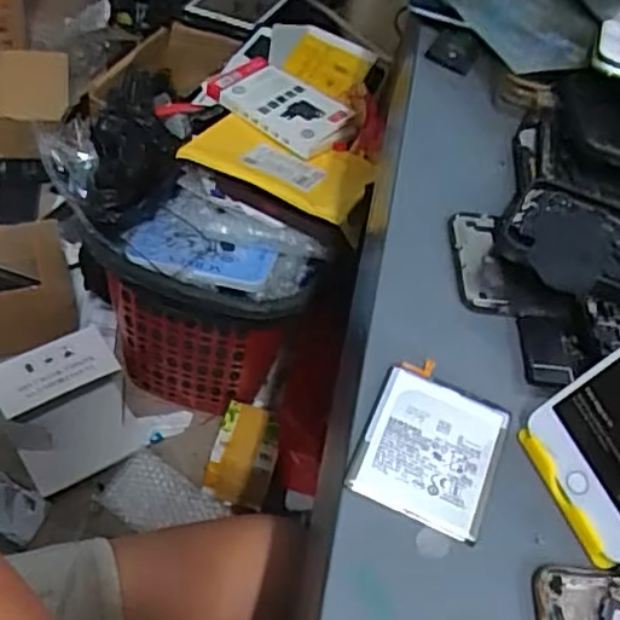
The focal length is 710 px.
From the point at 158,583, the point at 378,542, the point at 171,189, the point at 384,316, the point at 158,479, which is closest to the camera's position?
the point at 378,542

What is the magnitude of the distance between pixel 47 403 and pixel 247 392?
0.966ft

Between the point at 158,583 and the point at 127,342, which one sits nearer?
the point at 158,583

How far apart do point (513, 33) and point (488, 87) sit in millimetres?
36

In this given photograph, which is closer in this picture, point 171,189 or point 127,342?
point 171,189

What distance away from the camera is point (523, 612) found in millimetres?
299

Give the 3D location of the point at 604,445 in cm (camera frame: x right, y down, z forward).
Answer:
(12.6, 5.9, 31.5)

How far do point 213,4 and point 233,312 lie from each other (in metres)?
0.911

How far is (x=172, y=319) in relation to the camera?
2.927ft

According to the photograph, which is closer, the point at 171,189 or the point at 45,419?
the point at 171,189

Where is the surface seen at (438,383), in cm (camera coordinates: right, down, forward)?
(6.2, 3.7, 35.5)

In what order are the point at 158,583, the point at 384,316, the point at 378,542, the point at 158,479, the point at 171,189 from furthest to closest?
the point at 158,479
the point at 171,189
the point at 158,583
the point at 384,316
the point at 378,542

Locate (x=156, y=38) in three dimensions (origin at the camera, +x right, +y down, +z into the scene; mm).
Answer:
(-287, -503, 1337)

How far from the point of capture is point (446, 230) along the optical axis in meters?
0.423

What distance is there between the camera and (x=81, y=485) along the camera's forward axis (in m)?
0.999

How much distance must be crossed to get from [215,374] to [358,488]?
2.300 ft

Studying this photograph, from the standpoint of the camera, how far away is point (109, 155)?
842mm

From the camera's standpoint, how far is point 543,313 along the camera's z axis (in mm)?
392

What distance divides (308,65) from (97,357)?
530 mm

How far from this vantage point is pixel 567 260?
0.383m

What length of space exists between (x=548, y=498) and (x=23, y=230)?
3.180 ft

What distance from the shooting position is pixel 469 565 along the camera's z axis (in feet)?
1.003

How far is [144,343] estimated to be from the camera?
991mm
